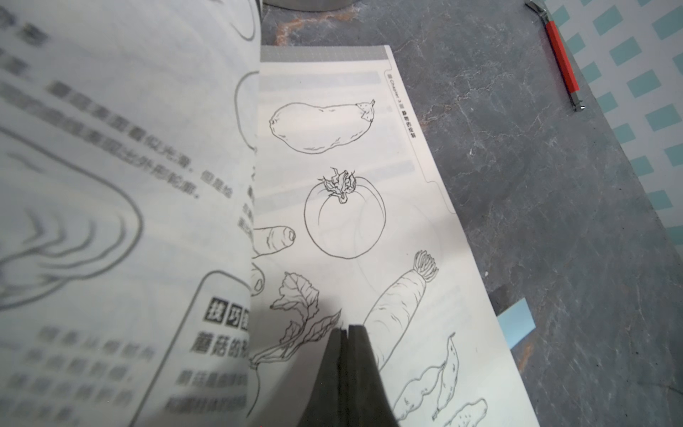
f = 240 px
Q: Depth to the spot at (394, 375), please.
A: Maybe 11.2 cm.
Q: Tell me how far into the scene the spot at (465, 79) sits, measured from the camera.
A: I'd say 23.6 cm.
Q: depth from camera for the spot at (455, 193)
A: Close to 18.2 cm.
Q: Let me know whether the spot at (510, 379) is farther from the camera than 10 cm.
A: yep
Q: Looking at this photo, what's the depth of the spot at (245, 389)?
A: Approximately 7.7 cm.
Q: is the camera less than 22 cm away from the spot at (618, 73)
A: nope
